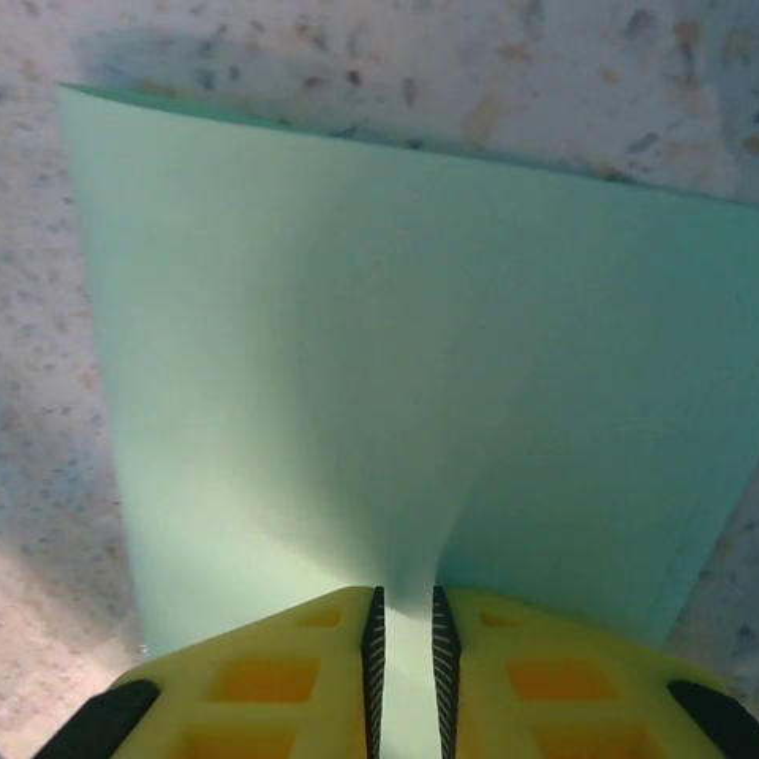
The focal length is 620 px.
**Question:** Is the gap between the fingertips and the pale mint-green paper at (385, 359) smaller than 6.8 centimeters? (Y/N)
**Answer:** Y

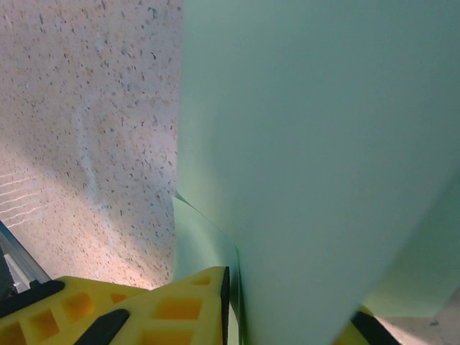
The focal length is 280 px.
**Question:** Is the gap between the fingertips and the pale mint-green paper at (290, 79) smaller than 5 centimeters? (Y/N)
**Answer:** N

